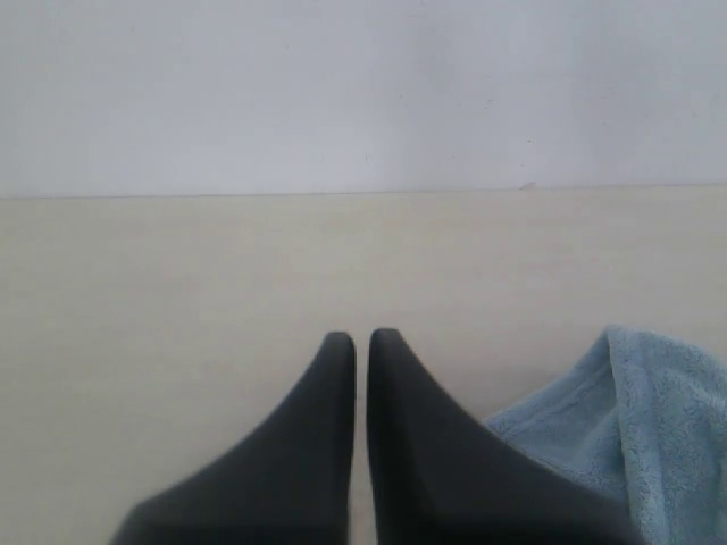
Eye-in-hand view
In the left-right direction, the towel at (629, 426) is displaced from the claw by 17.2cm to the right.
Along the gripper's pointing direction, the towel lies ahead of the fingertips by 20.1cm.
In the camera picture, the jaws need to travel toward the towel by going down.
